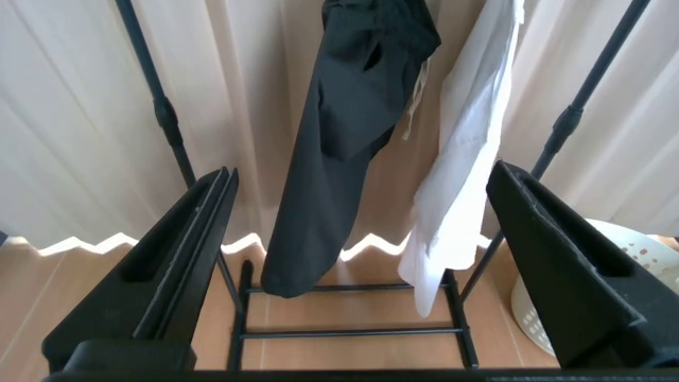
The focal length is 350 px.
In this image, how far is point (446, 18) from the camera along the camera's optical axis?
0.705 meters

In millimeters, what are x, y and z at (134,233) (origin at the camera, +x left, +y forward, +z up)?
(790, 1322, -162)

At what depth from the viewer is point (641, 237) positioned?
102.0 cm

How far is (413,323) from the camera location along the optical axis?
3.882 ft

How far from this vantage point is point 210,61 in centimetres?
81.3

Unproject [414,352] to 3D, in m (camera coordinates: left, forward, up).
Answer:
(-0.255, 1.116, -0.528)

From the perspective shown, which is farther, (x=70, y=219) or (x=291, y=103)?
(x=70, y=219)

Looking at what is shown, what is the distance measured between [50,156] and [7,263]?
0.662 metres

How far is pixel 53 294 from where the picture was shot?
48.75 inches

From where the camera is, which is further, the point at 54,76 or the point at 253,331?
the point at 253,331

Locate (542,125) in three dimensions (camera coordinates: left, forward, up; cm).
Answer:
(-55.6, 91.2, 18.0)

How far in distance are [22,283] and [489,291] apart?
1749 millimetres

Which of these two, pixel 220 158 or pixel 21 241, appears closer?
pixel 220 158

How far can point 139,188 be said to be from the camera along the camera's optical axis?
113.1cm

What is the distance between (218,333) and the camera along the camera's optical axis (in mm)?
1146

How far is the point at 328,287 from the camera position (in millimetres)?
1271

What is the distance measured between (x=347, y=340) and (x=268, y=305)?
0.304 m

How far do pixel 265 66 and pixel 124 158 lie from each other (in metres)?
0.561

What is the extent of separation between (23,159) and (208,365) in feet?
2.775

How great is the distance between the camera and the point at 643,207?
108.5 centimetres

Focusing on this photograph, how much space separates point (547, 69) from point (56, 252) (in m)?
1.813

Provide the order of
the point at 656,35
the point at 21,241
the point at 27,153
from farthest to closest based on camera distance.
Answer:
the point at 21,241, the point at 27,153, the point at 656,35

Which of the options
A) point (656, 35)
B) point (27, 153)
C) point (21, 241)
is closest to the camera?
point (656, 35)
